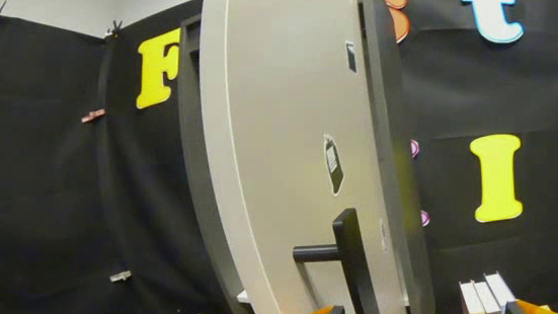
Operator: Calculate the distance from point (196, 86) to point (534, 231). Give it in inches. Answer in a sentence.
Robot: In the real scene, point (196, 86) and point (534, 231) are separated by 40.5 inches, point to point.
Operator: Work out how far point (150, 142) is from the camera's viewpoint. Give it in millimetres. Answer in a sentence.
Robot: Point (150, 142) appears at a camera distance of 1086 millimetres.
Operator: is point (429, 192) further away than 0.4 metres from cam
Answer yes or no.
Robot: yes
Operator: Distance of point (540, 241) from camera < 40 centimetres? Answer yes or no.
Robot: no
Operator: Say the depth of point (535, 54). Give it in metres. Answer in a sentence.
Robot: From the viewpoint of this photo, point (535, 54) is 0.734 metres away.
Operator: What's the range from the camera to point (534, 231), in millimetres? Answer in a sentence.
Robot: From the viewpoint of this photo, point (534, 231) is 764 millimetres away.
